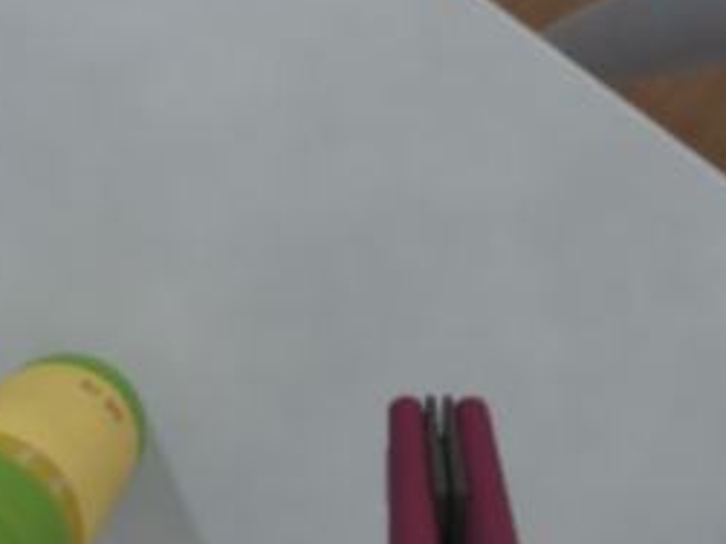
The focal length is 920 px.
Please tell me the depth of the surface at <44, 163> as seen from the camera. Answer in centimeters. Reply in plain English.
That's 28.3 centimetres.
Please tell me the depth of the surface at <73, 85> as seen from the camera. Answer in centimeters. Reply in plain English.
That's 28.0 centimetres.
Please tell me the depth of the surface at <481, 143> as seen from the camera. Answer in centimeters. Reply in plain English.
That's 28.8 centimetres.
Please tell me the depth of the surface at <336, 542> as seen from the camera. Answer in centimeters. Reply in plain English.
That's 30.3 centimetres.
Please tell me the depth of the surface at <88, 487> as seen from the camera. Answer in centimeters. Reply in plain English.
That's 22.6 centimetres.
Please tell me the depth of the surface at <458, 73> as seen from the camera. Answer in centimeters. Reply in plain English.
That's 28.5 centimetres.
So is the surface at <293, 215> further from the camera than 60 centimetres, would you say? Return a boolean.
false
What's the distance between the surface at <88, 487> and the surface at <293, 215> (centimeters)? Reply in plain English.
Just about 10.3 centimetres.
